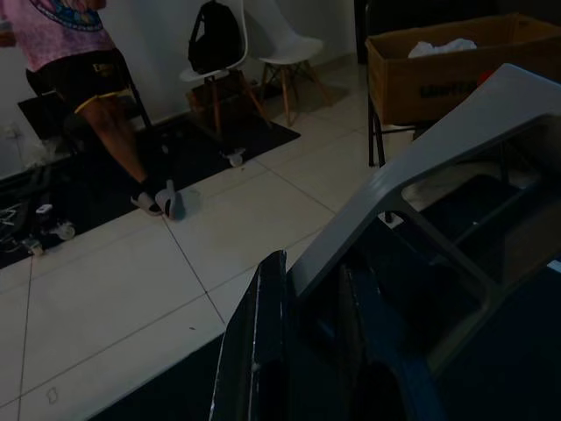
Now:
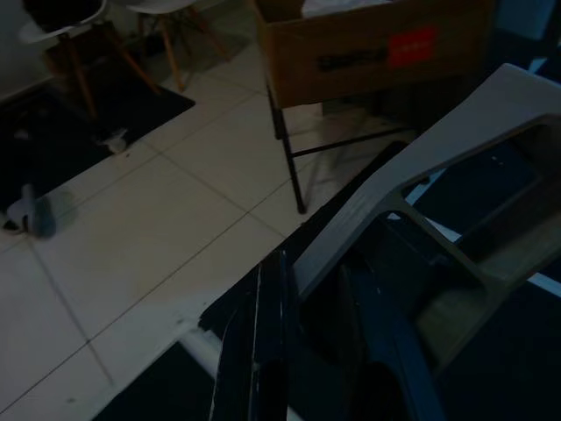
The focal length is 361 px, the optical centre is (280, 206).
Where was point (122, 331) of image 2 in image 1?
[232, 289]
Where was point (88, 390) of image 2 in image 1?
[205, 325]
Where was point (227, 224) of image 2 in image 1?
[322, 225]
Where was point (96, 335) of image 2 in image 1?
[212, 289]
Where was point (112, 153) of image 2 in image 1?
[231, 166]
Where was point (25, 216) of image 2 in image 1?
[169, 200]
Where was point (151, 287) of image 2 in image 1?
[257, 262]
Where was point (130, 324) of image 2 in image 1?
[239, 285]
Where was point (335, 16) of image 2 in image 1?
[436, 56]
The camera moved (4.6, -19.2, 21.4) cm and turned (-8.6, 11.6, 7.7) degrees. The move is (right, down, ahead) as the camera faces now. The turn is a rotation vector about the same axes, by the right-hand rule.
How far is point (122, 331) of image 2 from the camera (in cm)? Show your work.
Match in image 1: (232, 289)
Lens distortion: small
Corrected for the turn = (232, 289) rotated by (8.6, -11.6, -7.7) degrees = (165, 247)
Parallax in y = 247 - 331 = -84 px
Pixels from centre = 247 - 206 = 41 px
Depth = (focal length × move down - pixels from centre × move ahead) / parallax = (361 × (-19.2) - 41 × 21.4) / (-84) = (-6931.2 - 877.4) / (-84) = -7808.6 / (-84) = 93.0 cm
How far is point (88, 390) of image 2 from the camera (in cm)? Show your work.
Match in image 1: (205, 325)
Lens distortion: small
Corrected for the turn = (205, 325) rotated by (8.6, -11.6, -7.7) degrees = (143, 287)
Parallax in y = 287 - 390 = -103 px
Pixels from centre = 287 - 206 = 81 px
Depth = (focal length × move down - pixels from centre × move ahead) / parallax = (361 × (-19.2) - 81 × 21.4) / (-103) = (-6931.2 - 1733.4) / (-103) = -8664.6 / (-103) = 84.1 cm
